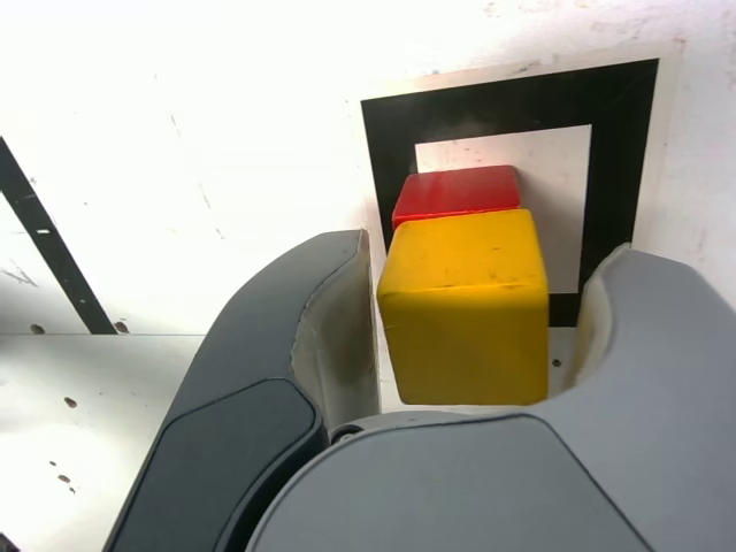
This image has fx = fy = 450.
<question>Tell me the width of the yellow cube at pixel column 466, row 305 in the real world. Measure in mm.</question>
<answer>about 40mm</answer>
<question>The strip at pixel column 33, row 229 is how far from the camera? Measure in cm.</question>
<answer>about 23.4cm</answer>
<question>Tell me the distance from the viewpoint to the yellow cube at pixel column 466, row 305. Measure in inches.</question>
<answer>about 4.2in</answer>
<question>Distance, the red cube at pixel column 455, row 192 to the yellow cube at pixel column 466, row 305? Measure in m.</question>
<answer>about 0.055m</answer>
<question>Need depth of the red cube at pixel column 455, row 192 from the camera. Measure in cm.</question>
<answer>about 15.0cm</answer>
